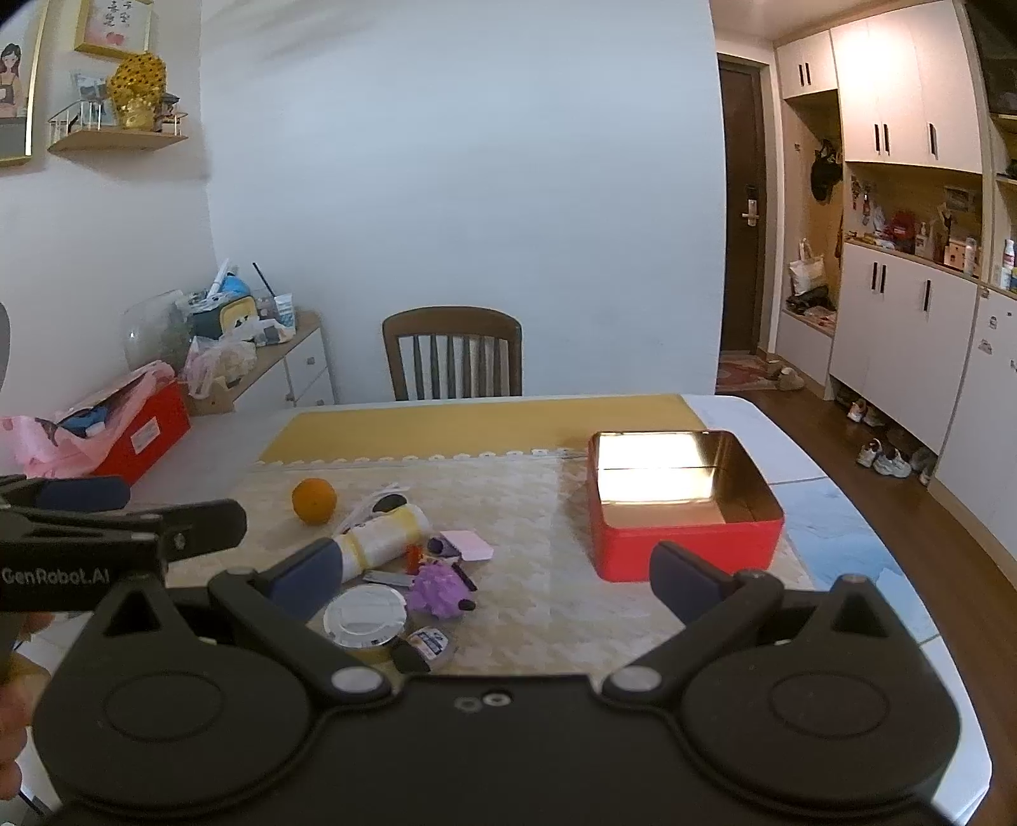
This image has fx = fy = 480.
Operator: To bring the box located at (693, 488) to the pink card, should the robot move it toward the left or the right side of the image?
A. left
B. right
Robot: A.
Operator: Would the purple toy be narrow enough for fingers opened to 0.03 m?
A. Yes
B. No
Robot: B.
Operator: Versus the yellow cloth located at (397, 431), is the box located at (693, 488) further right or further left in the image?
A. right
B. left
Robot: A.
Operator: With the yellow cloth located at (397, 431) as the destination, does the round silver lid travel closer to the camera or farther from the camera?
A. closer
B. farther
Robot: B.
Operator: In this photo, would you say the round silver lid is down or up from the yellow cloth located at (397, 431)?
A. up
B. down
Robot: B.
